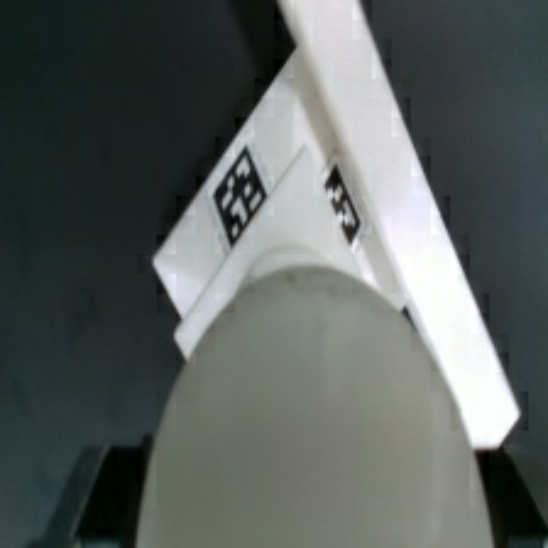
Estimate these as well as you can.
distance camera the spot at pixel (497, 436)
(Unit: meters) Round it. 0.17
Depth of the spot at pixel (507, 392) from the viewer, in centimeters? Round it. 17
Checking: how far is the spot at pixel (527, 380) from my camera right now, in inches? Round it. 8
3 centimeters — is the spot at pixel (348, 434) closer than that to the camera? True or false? False
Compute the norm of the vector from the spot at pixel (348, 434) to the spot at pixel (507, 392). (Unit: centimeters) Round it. 14
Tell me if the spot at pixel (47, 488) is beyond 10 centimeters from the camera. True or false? True
